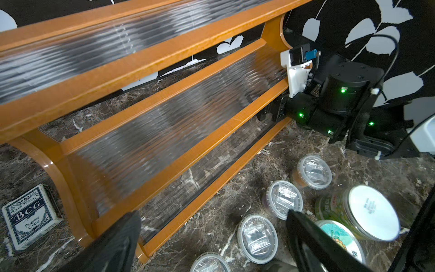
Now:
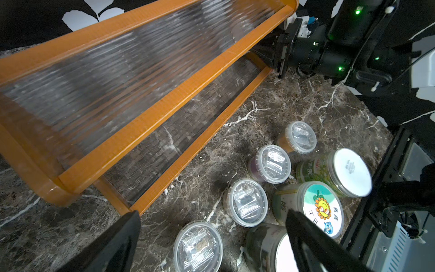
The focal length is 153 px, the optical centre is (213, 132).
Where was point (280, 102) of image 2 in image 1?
[295, 134]
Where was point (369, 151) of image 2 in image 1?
[409, 186]
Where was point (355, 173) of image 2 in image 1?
[377, 213]
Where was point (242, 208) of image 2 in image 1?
[252, 243]
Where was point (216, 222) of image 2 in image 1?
[230, 256]
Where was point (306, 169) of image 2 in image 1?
[324, 206]
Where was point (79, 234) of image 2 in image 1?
hidden
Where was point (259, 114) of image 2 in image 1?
[273, 147]
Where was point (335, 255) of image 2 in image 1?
on the gripper
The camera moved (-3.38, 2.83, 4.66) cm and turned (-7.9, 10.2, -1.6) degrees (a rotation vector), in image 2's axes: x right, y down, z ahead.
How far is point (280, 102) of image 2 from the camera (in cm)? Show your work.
Same point in image 1: (295, 134)
Lens distortion: small
Without the rotation = (295, 134) rotated by (7.9, -10.2, 1.6) degrees = (263, 115)
Shift in x = 263 - 280 = -17 px
Pixels from centre = 263 - 213 = 50 px
Depth = (focal length * move right - pixels from centre * move ahead) / shift = (153 * (-3.38) - 50 * 4.66) / (-17) = (-517.14 - 233) / (-17) = -750.14 / (-17) = 44.1 cm
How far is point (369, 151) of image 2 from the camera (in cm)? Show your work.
Same point in image 1: (409, 186)
Lens distortion: small
Without the rotation = (409, 186) rotated by (7.9, -10.2, 1.6) degrees = (344, 160)
Shift in x = 344 - 369 = -25 px
Pixels from centre = 344 - 213 = 131 px
Depth = (focal length * move right - pixels from centre * move ahead) / shift = (153 * (-3.38) - 131 * 4.66) / (-25) = (-517.14 - 610.46) / (-25) = -1127.6 / (-25) = 45.1 cm
